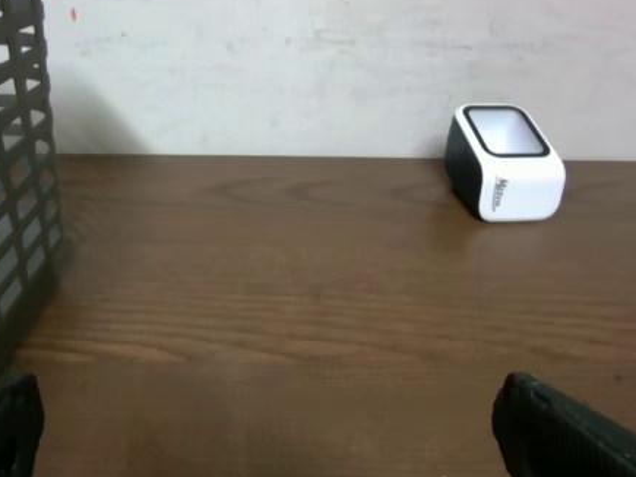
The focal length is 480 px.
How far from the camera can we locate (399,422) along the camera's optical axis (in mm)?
296

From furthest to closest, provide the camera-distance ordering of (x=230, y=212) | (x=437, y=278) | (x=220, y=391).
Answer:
(x=230, y=212) → (x=437, y=278) → (x=220, y=391)

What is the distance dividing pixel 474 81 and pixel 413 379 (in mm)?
409

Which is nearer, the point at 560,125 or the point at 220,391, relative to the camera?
the point at 220,391

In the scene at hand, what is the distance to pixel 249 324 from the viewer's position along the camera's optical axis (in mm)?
353

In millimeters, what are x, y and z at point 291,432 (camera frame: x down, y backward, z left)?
(114, -281, 16)

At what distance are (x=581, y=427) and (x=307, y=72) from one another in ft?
1.77

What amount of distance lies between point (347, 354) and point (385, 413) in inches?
1.96

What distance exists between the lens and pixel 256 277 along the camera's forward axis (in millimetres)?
399

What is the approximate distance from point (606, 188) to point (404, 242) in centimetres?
29.8

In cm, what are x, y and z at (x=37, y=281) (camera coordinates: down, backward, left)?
(3.1, -31.9, 20.1)

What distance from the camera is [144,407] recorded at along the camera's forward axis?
0.28 metres

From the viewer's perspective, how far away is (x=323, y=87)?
0.57 metres

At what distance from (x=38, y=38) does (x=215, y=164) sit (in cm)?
30.0

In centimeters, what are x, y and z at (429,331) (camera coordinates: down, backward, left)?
(6.9, -36.4, -8.1)

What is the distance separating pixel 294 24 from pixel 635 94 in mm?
432

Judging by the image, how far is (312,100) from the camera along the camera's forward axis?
579mm

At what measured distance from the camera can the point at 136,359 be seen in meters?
0.31

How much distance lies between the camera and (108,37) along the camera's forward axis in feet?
1.68

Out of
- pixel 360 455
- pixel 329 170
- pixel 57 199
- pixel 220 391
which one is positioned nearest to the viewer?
pixel 360 455

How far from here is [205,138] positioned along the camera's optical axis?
58.8 cm

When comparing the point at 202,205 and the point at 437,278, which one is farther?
the point at 202,205
